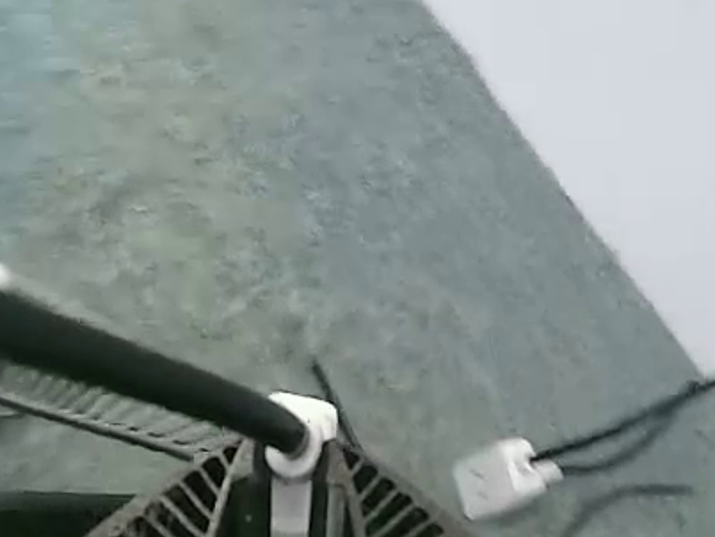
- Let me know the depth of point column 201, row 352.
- roughly 16.0 inches
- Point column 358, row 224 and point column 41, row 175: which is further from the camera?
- point column 358, row 224
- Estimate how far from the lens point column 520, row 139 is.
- roughly 23.2 inches
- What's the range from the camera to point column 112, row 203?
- roughly 16.9 inches
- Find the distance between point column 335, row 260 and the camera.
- roughly 18.5 inches
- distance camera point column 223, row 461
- roughly 4.3 inches
